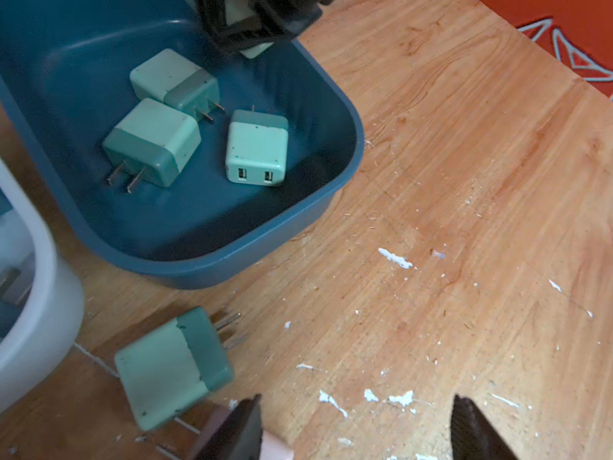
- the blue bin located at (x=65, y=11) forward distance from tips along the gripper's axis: 22.6 centimetres
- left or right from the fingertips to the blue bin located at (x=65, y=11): Left
